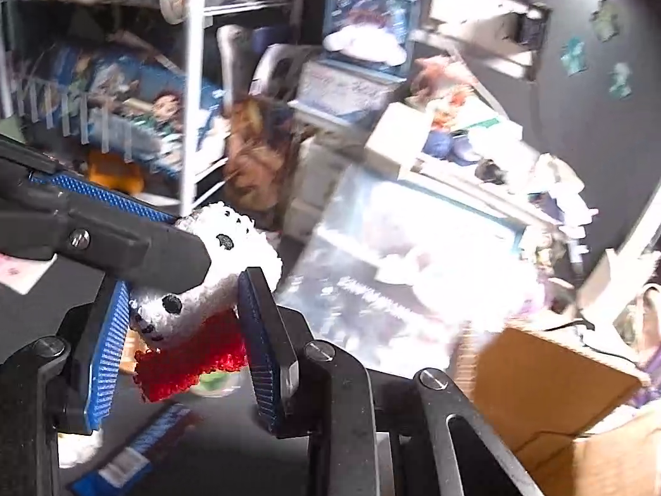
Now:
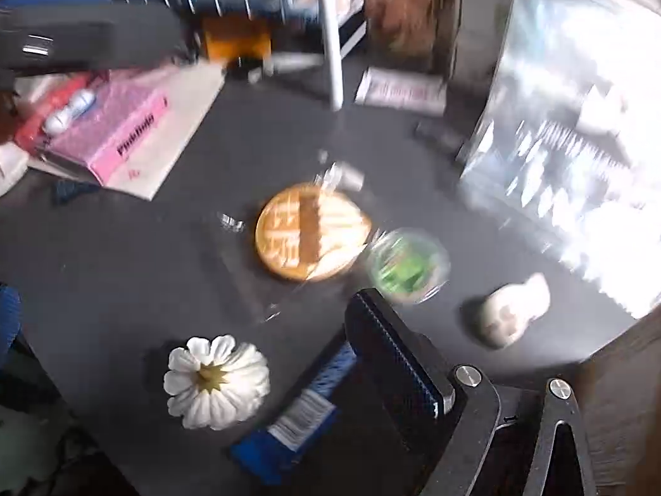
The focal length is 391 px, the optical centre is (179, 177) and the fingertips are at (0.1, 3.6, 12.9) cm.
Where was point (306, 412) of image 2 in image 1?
[127, 462]
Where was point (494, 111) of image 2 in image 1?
[305, 267]
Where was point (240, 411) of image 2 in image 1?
[80, 456]
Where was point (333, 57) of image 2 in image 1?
[185, 206]
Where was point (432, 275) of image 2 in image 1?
[229, 379]
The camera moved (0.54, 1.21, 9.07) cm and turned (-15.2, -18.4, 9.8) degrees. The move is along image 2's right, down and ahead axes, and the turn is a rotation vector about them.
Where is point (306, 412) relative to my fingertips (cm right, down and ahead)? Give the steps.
Match in image 1: (127, 462)
Lens distortion: too large to triangulate
Depth ≈ 16.6 cm
Right of the camera ≈ 6.5 cm
Down from the camera ≈ 12.0 cm
Offset = (right, down, depth) - fingertips = (6.5, 12.0, 16.6) - (0.1, 3.6, 12.9) = (6.4, 8.4, 3.7) cm
Between the fingers? no
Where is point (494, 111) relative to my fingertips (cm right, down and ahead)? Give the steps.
Match in image 1: (305, 267)
Lens distortion: too large to triangulate
Depth ≈ 20.2 cm
Right of the camera ≈ 21.9 cm
Down from the camera ≈ -4.5 cm
Offset = (right, down, depth) - fingertips = (21.9, -4.5, 20.2) - (0.1, 3.6, 12.9) = (21.8, -8.1, 7.3) cm
Between the fingers? no
